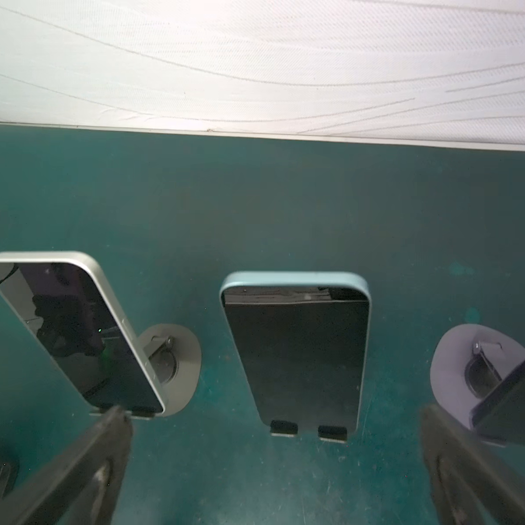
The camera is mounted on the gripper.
How far must I push the gripper forward so the fingertips line up with the phone seen at x=54, y=288 in inches? Return JSON.

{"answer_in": 3.3}

What lateral offset do the fingertips have to make up to be aligned with the phone seen at x=54, y=288 in inches? Return JSON. Count right as positive.

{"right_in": -4.9}

